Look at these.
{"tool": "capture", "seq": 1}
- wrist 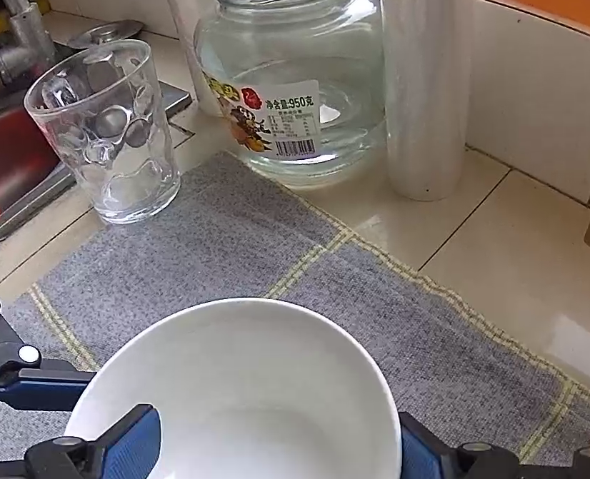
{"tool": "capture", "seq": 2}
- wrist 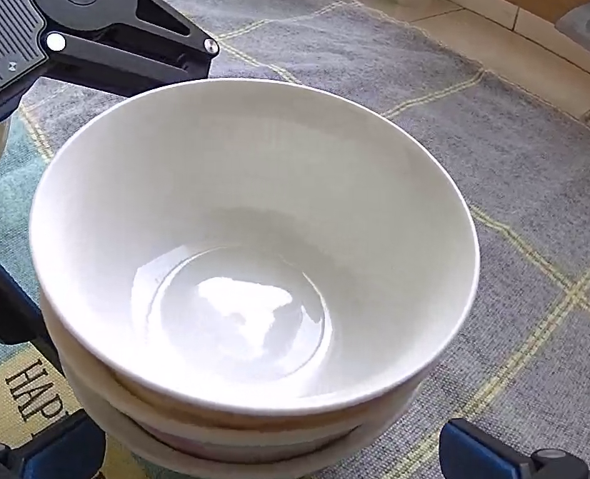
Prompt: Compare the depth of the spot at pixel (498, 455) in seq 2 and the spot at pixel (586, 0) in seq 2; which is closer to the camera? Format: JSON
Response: {"result": "spot at pixel (498, 455) in seq 2"}

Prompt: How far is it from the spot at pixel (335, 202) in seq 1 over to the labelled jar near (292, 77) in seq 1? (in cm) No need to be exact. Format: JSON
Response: {"result_cm": 8}

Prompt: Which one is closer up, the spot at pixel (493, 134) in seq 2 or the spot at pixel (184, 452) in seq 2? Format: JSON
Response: {"result": "spot at pixel (184, 452) in seq 2"}

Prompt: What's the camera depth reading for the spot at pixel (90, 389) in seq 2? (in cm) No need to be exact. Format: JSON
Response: {"result_cm": 11}

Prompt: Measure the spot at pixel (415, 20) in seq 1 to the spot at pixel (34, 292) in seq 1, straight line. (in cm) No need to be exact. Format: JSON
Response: {"result_cm": 27}

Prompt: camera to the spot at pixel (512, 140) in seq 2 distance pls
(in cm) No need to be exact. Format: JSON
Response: {"result_cm": 31}

